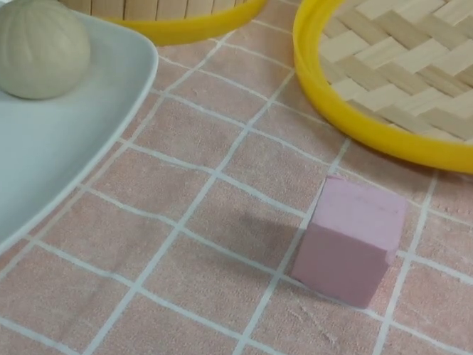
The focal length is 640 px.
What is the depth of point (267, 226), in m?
0.294
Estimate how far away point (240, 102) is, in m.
0.355
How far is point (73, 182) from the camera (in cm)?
26.6
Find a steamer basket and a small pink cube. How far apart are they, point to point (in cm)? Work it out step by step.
Steamer basket: pixel (178, 20), depth: about 38.0 cm
Small pink cube: pixel (351, 239), depth: about 24.7 cm
Gap in the image plane: about 15.0 cm
Depth gap = 38.0 - 24.7 = 13.3 cm
Distance = sqrt(gap in the image plane^2 + depth gap^2) = sqrt(15.0^2 + 13.3^2) = 20.0 cm
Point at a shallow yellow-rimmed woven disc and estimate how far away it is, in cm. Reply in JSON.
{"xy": [471, 85], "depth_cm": 37.1}
